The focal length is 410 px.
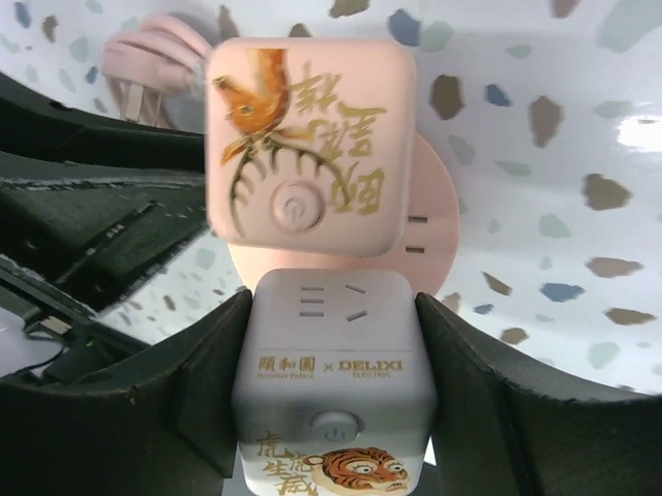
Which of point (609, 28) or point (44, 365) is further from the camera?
point (44, 365)

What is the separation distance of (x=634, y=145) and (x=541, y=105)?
3.8 centimetres

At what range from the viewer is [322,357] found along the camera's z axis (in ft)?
0.372

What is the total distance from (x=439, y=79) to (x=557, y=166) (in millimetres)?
63

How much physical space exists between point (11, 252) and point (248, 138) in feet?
0.354

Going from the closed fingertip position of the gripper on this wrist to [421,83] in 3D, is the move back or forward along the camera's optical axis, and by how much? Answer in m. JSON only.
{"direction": "forward", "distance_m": 0.026}

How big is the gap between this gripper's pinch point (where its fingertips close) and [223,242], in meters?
0.173

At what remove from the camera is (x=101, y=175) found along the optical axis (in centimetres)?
15.0

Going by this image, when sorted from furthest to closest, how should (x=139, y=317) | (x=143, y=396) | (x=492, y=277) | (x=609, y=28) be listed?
(x=139, y=317)
(x=492, y=277)
(x=609, y=28)
(x=143, y=396)

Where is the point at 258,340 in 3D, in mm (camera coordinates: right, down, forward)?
(-23, 25, 117)

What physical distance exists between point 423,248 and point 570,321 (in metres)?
0.096

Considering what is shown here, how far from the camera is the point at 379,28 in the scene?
17.0cm

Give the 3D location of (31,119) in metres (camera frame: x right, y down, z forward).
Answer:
(-0.129, -0.057, 0.168)

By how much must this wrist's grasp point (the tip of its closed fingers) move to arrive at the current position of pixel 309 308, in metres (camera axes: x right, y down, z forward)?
(-0.008, -0.001, -0.021)

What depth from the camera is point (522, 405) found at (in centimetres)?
6.4

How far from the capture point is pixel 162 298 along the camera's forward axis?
0.386 metres

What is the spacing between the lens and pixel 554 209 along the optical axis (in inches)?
7.18

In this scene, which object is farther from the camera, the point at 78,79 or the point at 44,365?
the point at 44,365

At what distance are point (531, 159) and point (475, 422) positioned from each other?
0.129m

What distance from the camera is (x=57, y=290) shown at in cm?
15.8

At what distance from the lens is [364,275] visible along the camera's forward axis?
0.143 m

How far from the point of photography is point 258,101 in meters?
0.100

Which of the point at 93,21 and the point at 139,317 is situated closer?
the point at 93,21

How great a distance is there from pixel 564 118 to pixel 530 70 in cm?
2.3

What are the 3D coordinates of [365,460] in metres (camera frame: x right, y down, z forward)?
(0.007, 0.058, 0.114)

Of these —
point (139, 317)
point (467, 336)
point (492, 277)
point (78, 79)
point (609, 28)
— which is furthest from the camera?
point (139, 317)

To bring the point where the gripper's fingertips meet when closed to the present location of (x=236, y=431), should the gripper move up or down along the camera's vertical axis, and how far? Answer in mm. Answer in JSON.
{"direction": "down", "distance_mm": 31}
